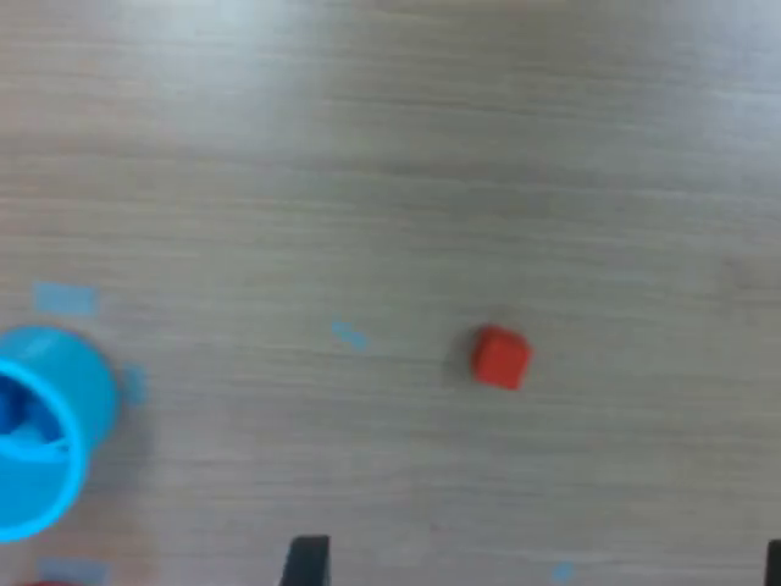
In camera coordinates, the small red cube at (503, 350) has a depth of 41 centimetres.
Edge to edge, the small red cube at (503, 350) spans 3 centimetres.
